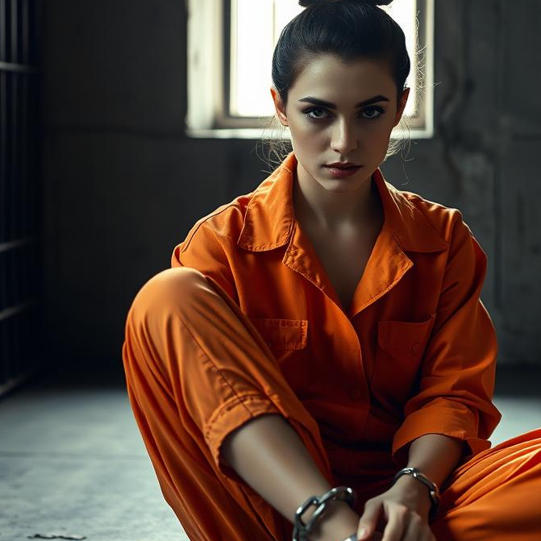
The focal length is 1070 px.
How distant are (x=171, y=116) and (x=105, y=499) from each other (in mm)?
2106

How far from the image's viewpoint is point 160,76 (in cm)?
442

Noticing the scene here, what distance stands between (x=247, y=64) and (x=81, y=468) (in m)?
2.25

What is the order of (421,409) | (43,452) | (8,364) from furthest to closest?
(8,364) > (43,452) > (421,409)

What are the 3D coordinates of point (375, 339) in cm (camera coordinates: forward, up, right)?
(195, -13, 19)

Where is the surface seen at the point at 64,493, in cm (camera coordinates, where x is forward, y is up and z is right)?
(274, -57, -53)

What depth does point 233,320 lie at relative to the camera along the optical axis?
1.72 m

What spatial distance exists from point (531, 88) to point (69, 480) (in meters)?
2.53

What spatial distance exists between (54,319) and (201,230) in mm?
2672

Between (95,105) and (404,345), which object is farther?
(95,105)

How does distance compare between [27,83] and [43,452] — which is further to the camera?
[27,83]

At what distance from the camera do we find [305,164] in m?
1.92

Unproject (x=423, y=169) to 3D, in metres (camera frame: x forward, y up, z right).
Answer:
(4.38, 0.41, 0.63)

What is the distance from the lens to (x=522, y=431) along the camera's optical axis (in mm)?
3317

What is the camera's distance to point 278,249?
75.5 inches

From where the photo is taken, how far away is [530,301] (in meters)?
4.40

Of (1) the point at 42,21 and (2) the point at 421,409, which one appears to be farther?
(1) the point at 42,21

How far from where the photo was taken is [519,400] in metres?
3.80

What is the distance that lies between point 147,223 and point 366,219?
8.25 ft

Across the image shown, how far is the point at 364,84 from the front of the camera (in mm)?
1871

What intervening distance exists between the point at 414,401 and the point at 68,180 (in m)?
2.84

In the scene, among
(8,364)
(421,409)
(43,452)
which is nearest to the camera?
(421,409)

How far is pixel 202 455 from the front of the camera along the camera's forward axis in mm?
1822
